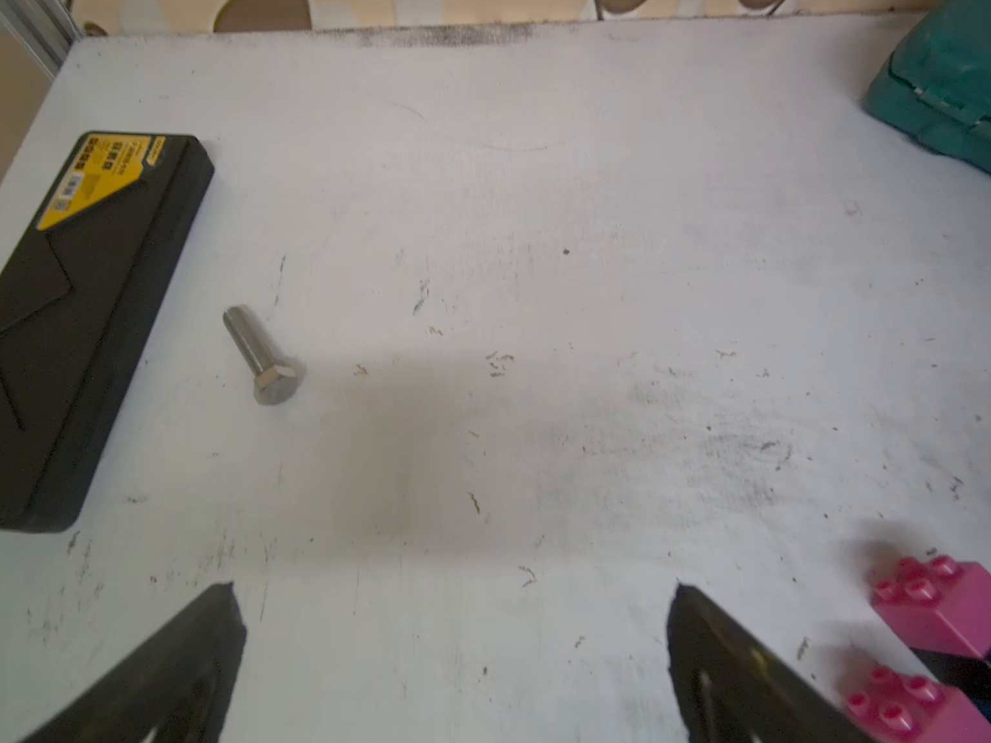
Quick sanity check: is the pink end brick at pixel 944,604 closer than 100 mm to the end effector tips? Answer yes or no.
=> No
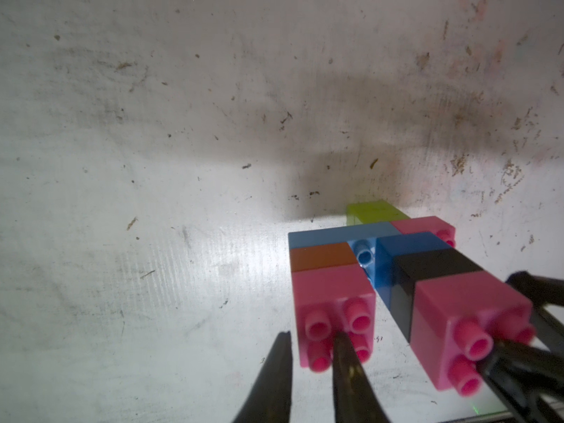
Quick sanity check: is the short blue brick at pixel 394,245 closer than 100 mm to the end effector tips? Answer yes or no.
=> Yes
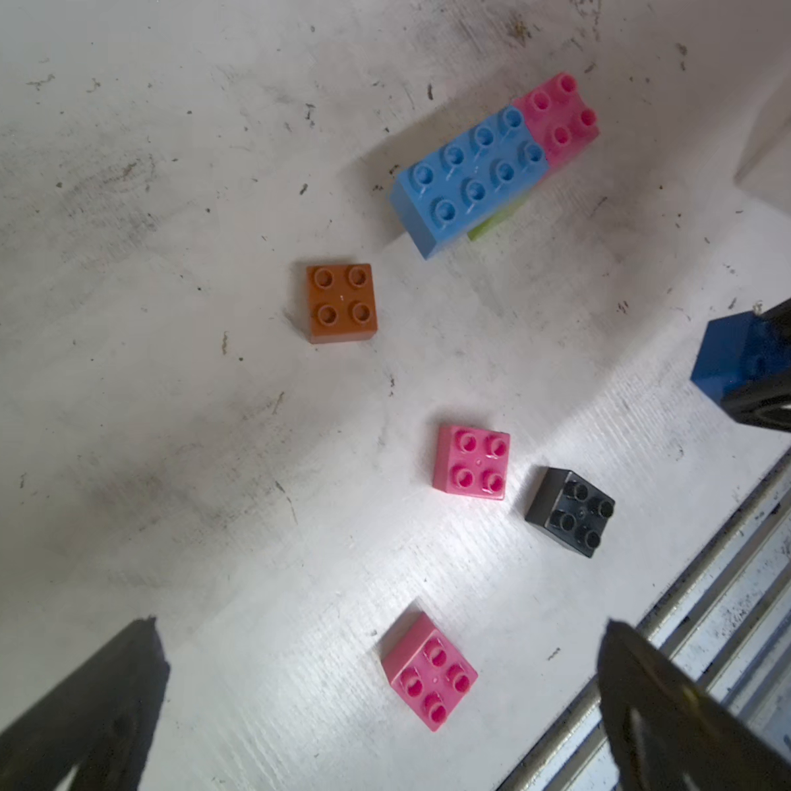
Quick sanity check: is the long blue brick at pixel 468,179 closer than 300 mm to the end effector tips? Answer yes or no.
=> Yes
